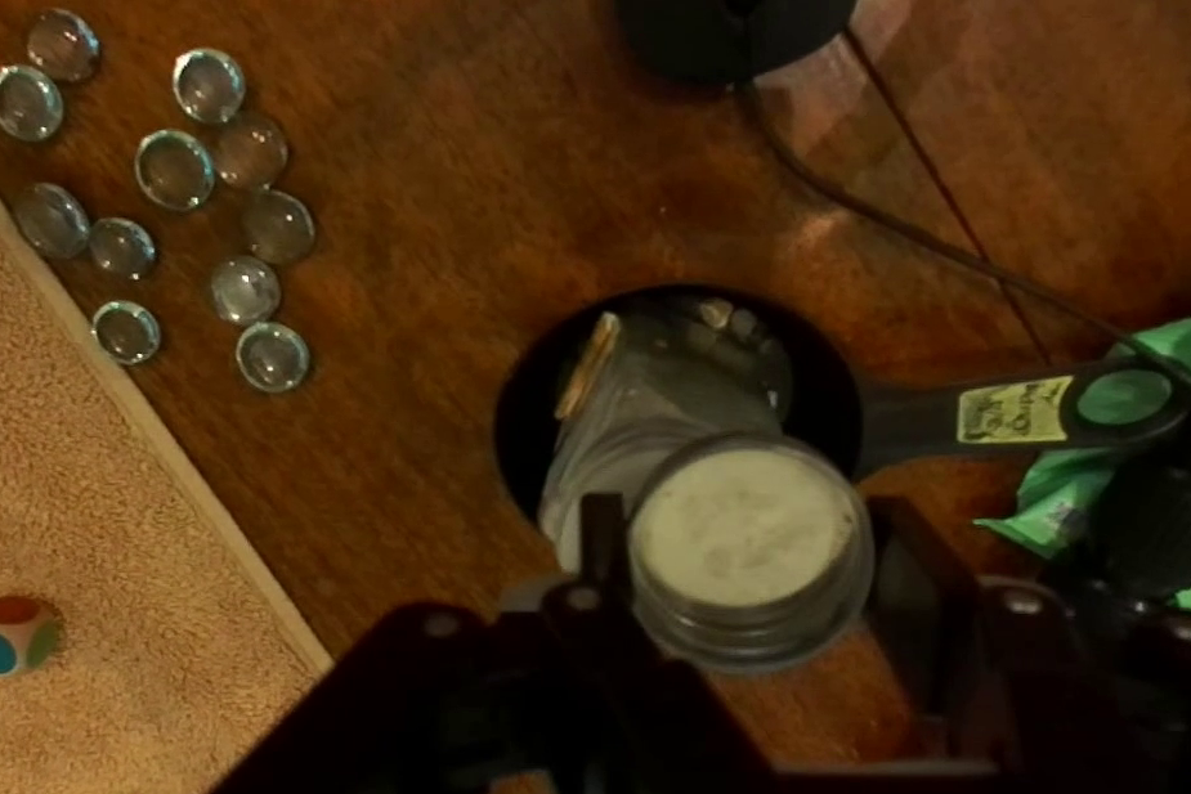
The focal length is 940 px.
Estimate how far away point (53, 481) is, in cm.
29.4
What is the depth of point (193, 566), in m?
0.31
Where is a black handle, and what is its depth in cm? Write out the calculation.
Location: (1004, 416)
Edges: (1018, 377), (1026, 452)
Span in pixels = √((1026 − 1018)² + (452 − 377)²) = 75 px
Actual span ≈ 2.0 cm
Distance from the camera = focal length × actual span ÷ span in pixels = 940 × 2.0 ÷ 75 = 25.1 cm
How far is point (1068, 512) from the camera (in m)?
0.26
